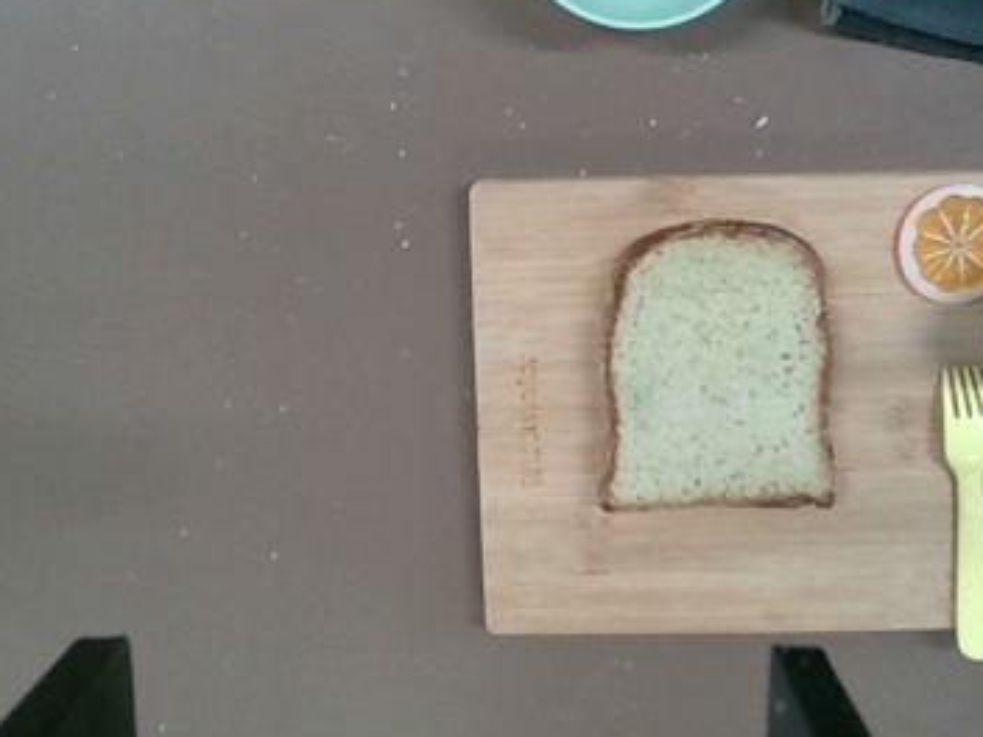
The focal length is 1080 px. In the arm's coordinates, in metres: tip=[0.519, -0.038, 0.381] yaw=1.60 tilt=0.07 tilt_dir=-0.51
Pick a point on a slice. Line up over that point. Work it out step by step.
Slice: pixel (716, 364)
Spot straight below the gripper: (530, 266)
Error right in the picture ≈ 0.089 m
Error up in the picture ≈ -0.045 m
Picture right, in the arm's axes = (cos(yaw), sin(yaw)) = (cos(1.60), sin(1.60)) = (-0.029, 1.000)
Picture up, in the arm's axes = (-sin(yaw), cos(yaw)) = (-1.000, -0.029)
Move = error right × picture right + error up × picture up = 0.089 × (-0.029, 1.000) + (-0.045) × (-1.000, -0.029) = (0.042, 0.090) m
New position = tip + move = (0.519, -0.038) + (0.042, 0.090) = (0.561, 0.052) m
Length of the move = √(0.042² + 0.090²) = 0.099 m
Lined up to begin with (within 0.02 m)? 0.099 ≥ 0.02, so no
